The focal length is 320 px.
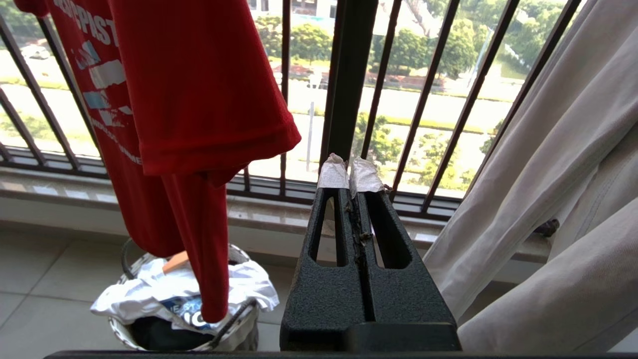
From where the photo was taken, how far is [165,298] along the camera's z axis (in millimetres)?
793

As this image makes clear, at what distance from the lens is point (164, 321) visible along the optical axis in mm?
790

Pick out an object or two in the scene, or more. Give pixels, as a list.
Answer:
- basket [124,337]
- garment [189,90]

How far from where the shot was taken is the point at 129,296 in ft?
2.69

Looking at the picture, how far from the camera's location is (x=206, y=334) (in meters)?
0.77

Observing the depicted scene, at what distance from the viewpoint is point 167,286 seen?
81.5 centimetres

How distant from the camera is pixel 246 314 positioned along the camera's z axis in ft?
2.54
